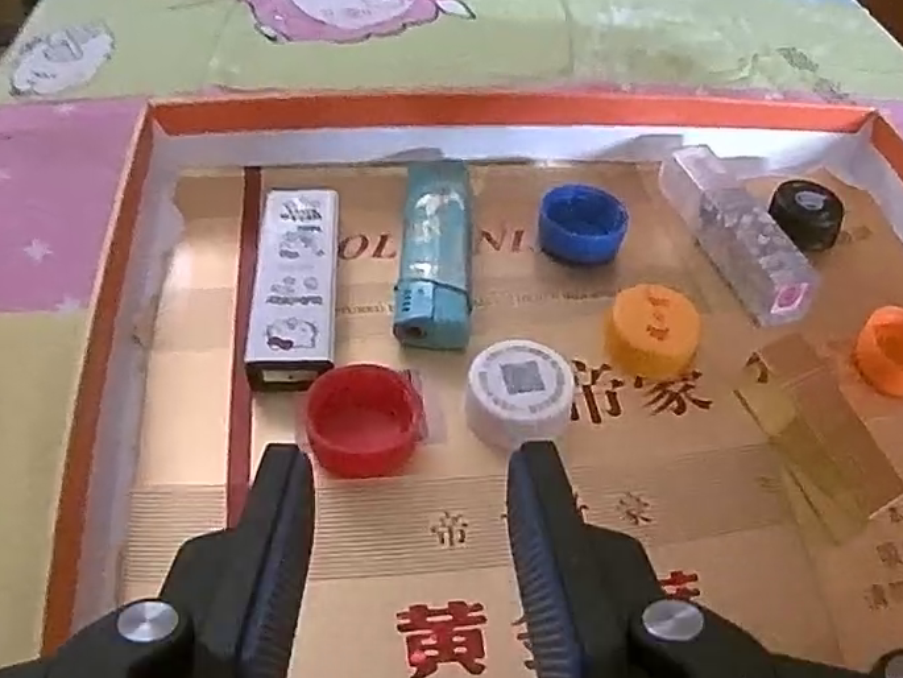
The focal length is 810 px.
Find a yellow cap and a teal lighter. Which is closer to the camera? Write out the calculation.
Yellow cap: pixel (655, 333), depth ~ 22.8 cm
Teal lighter: pixel (435, 201), depth ~ 26.9 cm
Comparison: 22.8 < 26.9
Closer to the camera: yellow cap
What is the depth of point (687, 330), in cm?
23.0
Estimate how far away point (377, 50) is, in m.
0.38
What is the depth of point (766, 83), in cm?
38.4
